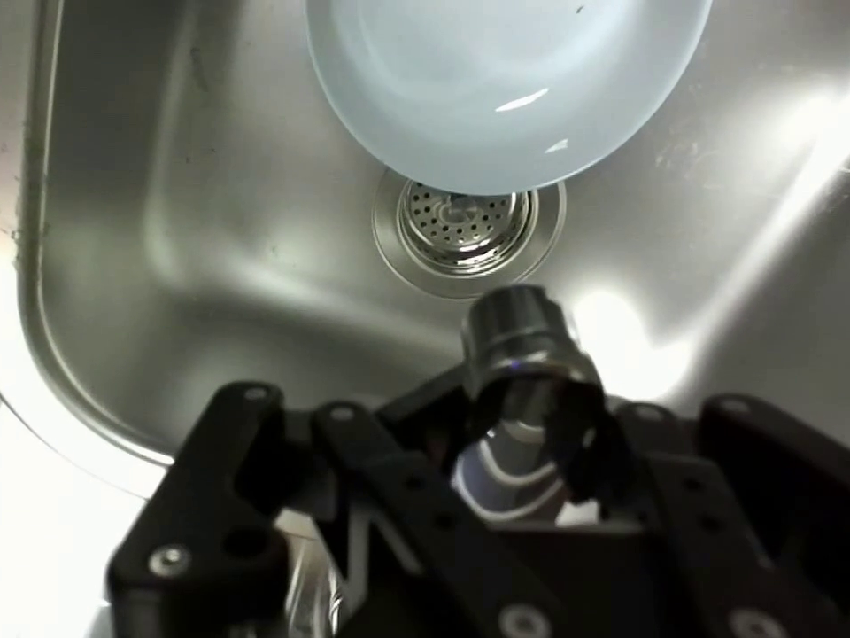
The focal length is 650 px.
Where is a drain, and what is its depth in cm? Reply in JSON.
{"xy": [461, 242], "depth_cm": 43.1}
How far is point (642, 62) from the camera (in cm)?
33.0
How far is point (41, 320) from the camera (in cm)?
28.7
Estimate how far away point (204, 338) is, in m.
0.388
